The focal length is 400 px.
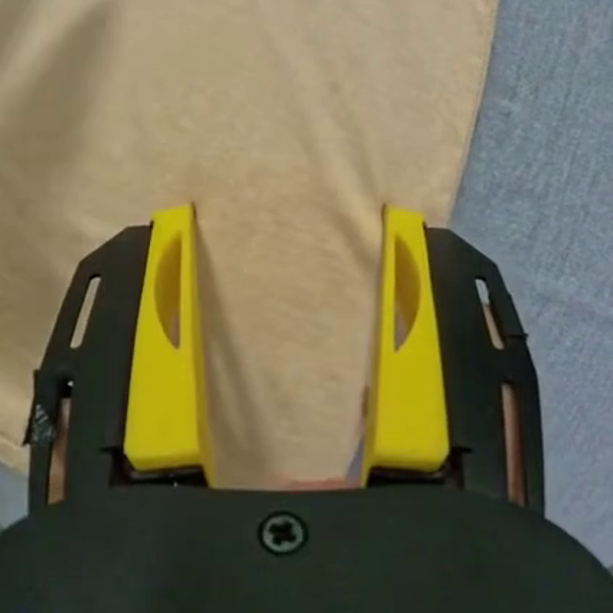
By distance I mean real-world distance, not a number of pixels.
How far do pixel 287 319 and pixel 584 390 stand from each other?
184mm

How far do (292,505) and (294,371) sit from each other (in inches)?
5.36

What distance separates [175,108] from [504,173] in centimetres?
16.5

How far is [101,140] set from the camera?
0.165 metres

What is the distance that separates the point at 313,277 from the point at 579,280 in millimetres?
149

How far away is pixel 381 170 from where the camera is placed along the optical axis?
0.567 feet

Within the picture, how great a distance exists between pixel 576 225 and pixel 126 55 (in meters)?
0.251

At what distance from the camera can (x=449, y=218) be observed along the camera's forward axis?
0.589ft

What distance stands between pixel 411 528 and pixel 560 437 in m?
0.222

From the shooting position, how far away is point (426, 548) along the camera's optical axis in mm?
50

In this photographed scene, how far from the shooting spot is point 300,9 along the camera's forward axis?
0.509ft

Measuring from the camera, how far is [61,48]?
0.153 meters

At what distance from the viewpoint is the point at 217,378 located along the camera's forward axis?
187mm

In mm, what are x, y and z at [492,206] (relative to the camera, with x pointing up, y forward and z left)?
(46, 183, -93)

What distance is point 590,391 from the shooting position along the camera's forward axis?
0.690 ft

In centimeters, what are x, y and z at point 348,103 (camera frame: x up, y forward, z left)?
(9.2, 16.6, -2.0)

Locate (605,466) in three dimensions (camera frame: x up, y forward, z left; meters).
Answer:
(-0.120, 0.226, -0.203)

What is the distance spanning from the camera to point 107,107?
0.530 ft
